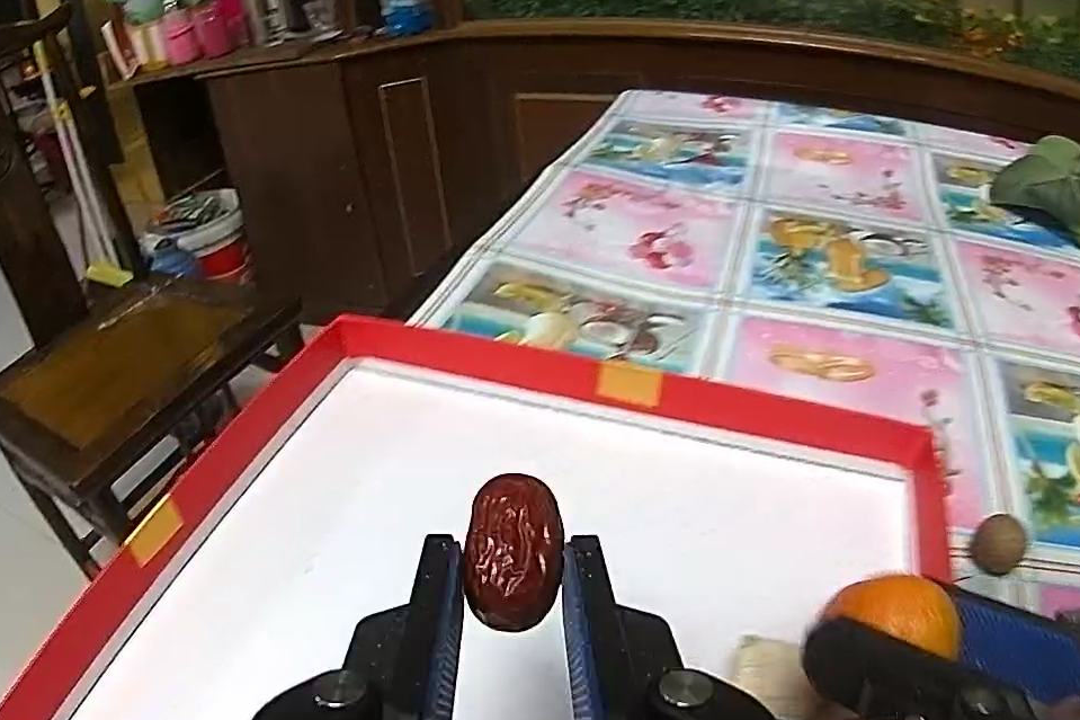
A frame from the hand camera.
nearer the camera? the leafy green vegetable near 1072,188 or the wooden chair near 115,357 The leafy green vegetable
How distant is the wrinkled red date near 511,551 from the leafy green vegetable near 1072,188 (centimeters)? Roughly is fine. 53 centimeters
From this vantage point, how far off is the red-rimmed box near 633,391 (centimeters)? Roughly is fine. 27 centimeters
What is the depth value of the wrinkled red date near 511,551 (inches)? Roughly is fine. 4 inches
